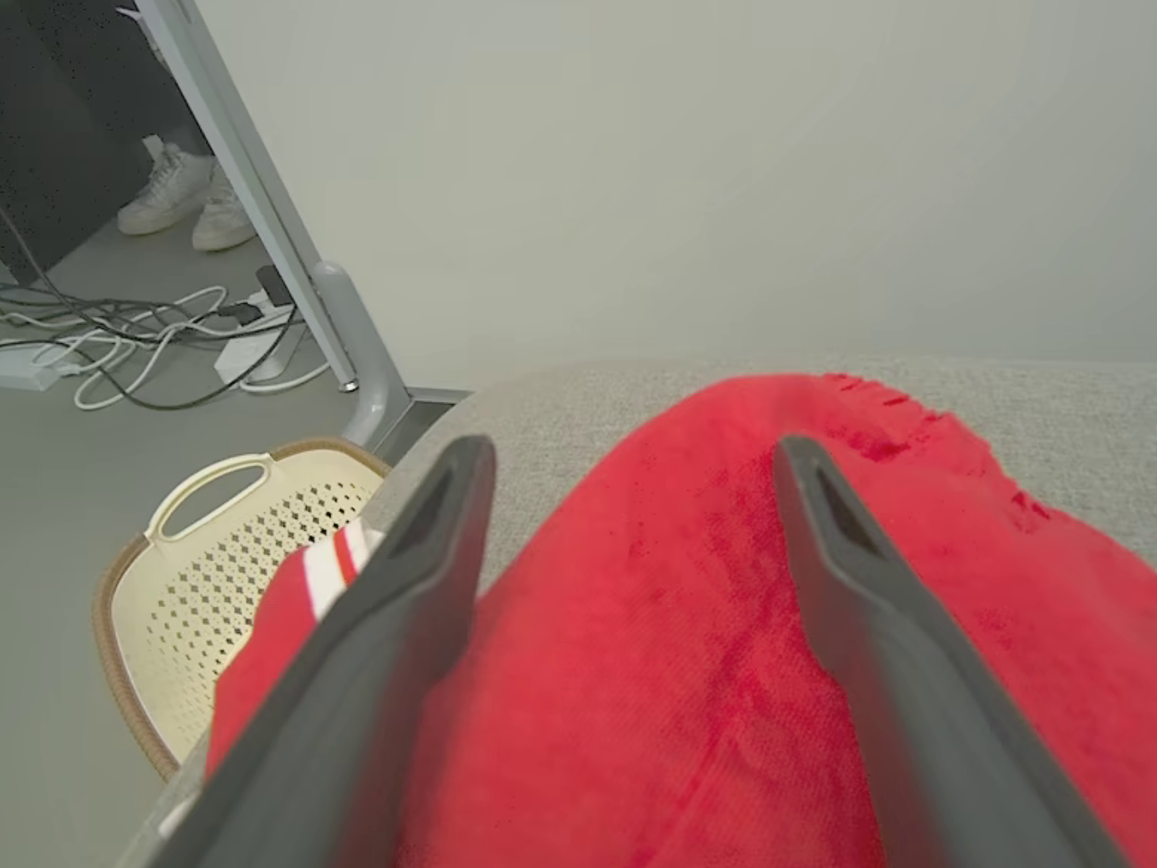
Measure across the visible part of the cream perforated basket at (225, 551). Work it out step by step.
Physical size ≈ 24.9 cm
Edge pixels: (117, 705), (303, 442)
Size in the image = √((303 - 117)² + (705 - 442)²) = 322 px
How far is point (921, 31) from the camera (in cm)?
44.3
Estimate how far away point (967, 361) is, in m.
0.311
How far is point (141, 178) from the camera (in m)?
1.535
